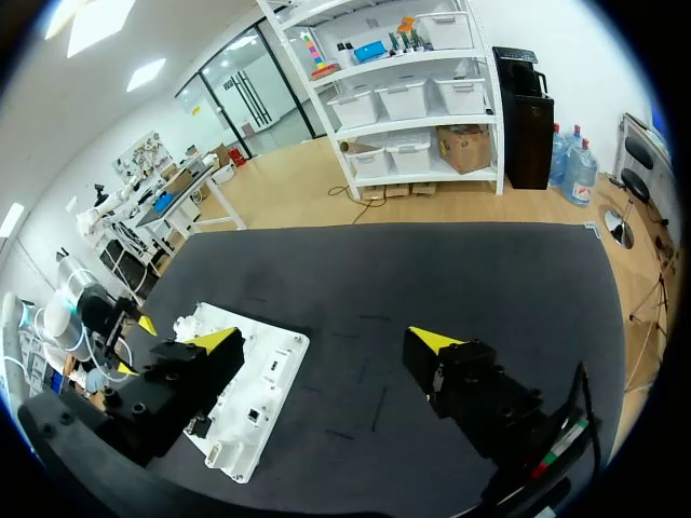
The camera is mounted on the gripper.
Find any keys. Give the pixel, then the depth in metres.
I don't see the keys anywhere in the frame.

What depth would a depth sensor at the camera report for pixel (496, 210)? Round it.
Around 1.1 m.

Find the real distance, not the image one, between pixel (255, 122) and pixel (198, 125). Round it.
Around 1.2 m.

